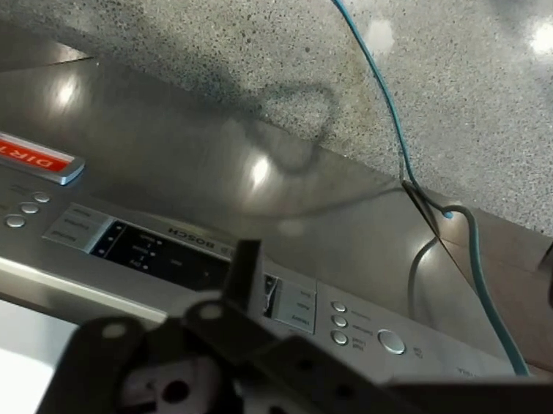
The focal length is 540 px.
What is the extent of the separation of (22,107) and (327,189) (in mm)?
406

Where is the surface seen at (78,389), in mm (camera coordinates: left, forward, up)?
(33, 93, -31)

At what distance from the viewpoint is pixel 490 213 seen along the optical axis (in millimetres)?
1079

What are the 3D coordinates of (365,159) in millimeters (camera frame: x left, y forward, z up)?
(-180, 1082, 96)

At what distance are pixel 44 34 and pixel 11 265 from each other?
0.868m

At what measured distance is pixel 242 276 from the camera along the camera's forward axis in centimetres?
13.4

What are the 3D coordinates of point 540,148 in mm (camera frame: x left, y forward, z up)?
(-533, 1060, 118)

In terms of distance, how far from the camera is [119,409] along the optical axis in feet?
0.296

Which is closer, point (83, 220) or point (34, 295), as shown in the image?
point (34, 295)

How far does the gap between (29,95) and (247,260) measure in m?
0.573

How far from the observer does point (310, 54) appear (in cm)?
101.8

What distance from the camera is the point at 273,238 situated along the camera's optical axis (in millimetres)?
509

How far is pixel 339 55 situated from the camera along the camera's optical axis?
3.334 ft

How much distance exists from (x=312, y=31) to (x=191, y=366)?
966mm

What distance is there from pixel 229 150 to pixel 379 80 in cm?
41.2

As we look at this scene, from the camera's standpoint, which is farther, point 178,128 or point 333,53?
point 333,53

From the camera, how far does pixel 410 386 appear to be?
9.4 centimetres

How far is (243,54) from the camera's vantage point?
1.026 m

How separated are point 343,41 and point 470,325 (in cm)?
66.8

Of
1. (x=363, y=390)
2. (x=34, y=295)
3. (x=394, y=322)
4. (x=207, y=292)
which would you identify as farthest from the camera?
(x=394, y=322)

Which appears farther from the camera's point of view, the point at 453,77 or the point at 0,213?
the point at 453,77

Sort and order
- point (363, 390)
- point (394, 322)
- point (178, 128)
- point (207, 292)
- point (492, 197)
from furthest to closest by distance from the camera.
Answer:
point (492, 197) → point (178, 128) → point (394, 322) → point (207, 292) → point (363, 390)

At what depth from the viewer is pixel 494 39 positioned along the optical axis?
994mm
